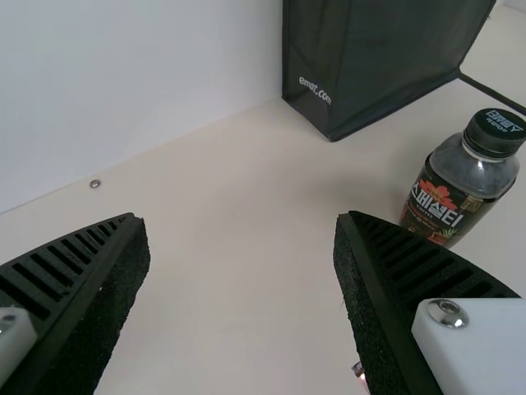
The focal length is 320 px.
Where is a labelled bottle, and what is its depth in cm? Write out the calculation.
Pixel: (453, 185)
Opposite edges: (437, 147), (494, 204)
Size in the image = √((494 - 437)² + (204 - 147)²) = 81 px
Real size ≈ 6.6 cm
Distance = focal length · real size / size in the image = 320 · 6.6 / 81 = 26.1 cm
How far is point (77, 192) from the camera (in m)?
0.428
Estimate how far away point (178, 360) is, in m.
0.301
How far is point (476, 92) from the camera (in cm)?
52.0
